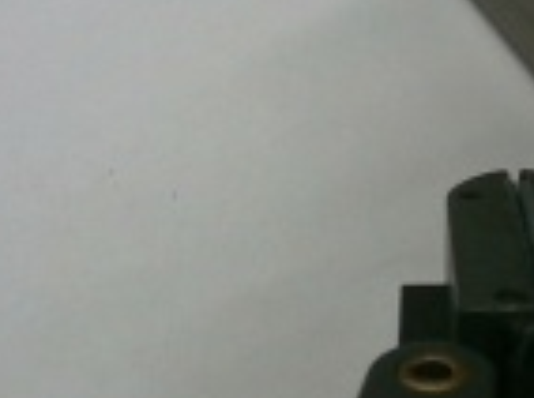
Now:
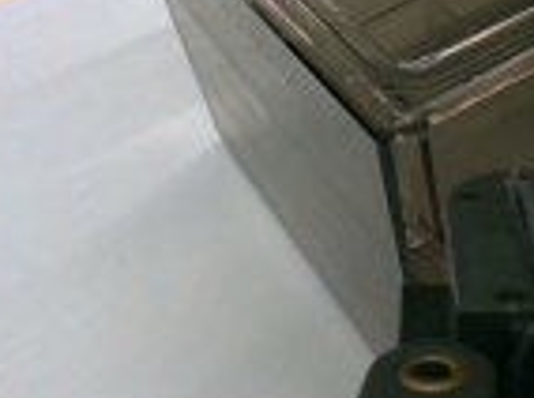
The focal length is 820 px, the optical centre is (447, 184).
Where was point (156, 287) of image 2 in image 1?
[358, 108]
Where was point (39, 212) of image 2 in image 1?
[209, 10]
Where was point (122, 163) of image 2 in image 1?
out of view
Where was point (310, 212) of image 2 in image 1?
out of view
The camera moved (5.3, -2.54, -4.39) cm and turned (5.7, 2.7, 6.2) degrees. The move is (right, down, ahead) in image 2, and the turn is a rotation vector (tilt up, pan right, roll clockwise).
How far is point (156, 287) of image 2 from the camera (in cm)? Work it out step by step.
In image 1: (358, 108)
Lens distortion: small
Without the rotation = (358, 108) rotated by (-5.7, -2.7, -6.2) degrees = (316, 202)
Disparity in x = 316 - 156 = 160 px
Pixels from centre = 316 - 447 = -131 px
Depth = (focal length * move right - pixels from centre * move ahead) / disparity = (820 * 5.3 - (-131) * (-4.39)) / 160 = (4346 - 575.09) / 160 = 3770.91 / 160 = 23.6 cm
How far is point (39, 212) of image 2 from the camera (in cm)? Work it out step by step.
In image 1: (209, 10)
Lens distortion: small
Without the rotation = (209, 10) rotated by (-5.7, -2.7, -6.2) degrees = (157, 120)
Disparity in x = 157 - 39 = 118 px
Pixels from centre = 157 - 447 = -290 px
Depth = (focal length * move right - pixels from centre * move ahead) / disparity = (820 * 5.3 - (-290) * (-4.39)) / 118 = (4346 - 1273.1) / 118 = 3072.9 / 118 = 26.0 cm
